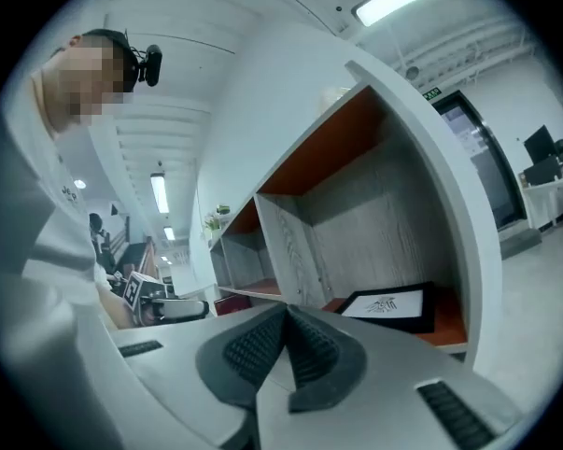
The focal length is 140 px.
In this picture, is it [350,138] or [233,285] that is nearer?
[350,138]

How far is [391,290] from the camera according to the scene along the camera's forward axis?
199mm

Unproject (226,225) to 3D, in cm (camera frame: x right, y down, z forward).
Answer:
(-17.8, 0.1, 44.1)

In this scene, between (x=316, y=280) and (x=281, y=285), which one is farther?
(x=316, y=280)

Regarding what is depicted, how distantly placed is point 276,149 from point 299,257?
1.106 feet

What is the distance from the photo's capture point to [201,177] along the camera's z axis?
1.484 meters

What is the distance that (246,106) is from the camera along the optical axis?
1.865ft

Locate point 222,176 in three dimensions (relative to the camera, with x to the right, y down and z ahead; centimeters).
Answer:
(-37.4, -30.7, 84.3)

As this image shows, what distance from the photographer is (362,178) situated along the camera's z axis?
0.235 meters

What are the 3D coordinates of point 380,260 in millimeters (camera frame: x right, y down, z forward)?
(179, 63, 218)

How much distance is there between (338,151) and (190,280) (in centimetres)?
570.8

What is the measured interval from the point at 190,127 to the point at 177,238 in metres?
3.647

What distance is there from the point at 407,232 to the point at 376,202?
7.5 centimetres

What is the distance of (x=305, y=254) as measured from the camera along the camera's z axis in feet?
0.966

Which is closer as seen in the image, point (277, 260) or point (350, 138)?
point (350, 138)

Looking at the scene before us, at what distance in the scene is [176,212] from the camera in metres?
3.011

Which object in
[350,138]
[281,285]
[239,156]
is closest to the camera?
[350,138]

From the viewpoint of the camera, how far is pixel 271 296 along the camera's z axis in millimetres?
266

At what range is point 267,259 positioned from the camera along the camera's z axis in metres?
0.515

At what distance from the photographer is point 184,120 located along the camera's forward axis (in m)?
1.257

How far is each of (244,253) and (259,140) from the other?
17.23 inches

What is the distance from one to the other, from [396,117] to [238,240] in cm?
56.8

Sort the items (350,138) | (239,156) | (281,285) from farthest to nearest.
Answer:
(239,156), (281,285), (350,138)
